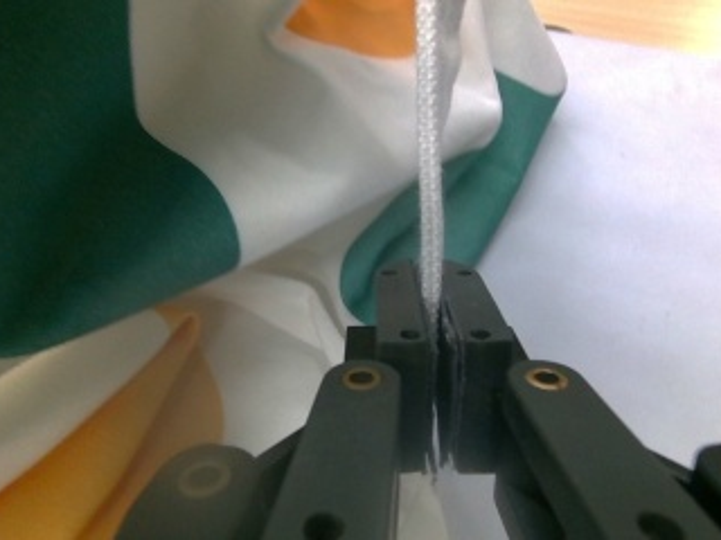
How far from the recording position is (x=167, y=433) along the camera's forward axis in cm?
16.8

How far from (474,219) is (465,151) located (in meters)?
0.026

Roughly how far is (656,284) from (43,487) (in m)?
0.216

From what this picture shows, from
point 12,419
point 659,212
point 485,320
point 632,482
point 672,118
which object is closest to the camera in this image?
point 632,482

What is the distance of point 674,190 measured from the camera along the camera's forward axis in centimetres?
20.1

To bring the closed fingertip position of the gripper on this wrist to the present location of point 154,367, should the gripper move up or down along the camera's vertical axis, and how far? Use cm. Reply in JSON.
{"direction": "down", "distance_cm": 2.5}

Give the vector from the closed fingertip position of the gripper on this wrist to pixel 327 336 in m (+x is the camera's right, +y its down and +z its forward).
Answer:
(-0.025, 0.016, 0.067)

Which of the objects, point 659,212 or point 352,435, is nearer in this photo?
point 352,435

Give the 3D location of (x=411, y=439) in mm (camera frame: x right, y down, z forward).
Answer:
(9, 29, 82)

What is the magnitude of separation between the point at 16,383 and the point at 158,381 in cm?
4.1

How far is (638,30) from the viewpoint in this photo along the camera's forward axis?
0.295m

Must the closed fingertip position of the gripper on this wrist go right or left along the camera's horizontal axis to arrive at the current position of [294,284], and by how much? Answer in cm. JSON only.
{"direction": "left", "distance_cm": 3.7}

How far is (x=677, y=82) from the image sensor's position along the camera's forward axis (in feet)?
0.778

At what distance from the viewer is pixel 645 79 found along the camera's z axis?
0.242 meters

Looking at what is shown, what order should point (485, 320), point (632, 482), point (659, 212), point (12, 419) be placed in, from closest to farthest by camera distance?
1. point (632, 482)
2. point (485, 320)
3. point (12, 419)
4. point (659, 212)

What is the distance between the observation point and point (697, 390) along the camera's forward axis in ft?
0.515

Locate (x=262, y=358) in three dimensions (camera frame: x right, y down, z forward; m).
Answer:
(-0.036, 0.033, 0.181)

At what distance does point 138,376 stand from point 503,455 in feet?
0.429

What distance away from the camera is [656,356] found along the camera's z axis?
16.6 cm

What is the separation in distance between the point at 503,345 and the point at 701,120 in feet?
0.700

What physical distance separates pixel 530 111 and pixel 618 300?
0.281 ft

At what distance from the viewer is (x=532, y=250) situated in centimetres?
19.8

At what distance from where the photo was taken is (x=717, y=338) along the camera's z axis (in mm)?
165

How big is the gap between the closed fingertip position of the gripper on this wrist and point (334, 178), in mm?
51

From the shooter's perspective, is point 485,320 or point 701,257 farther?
point 701,257

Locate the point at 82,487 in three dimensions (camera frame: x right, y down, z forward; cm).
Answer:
(-8.4, 6.6, 15.0)

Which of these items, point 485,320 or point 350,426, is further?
point 485,320
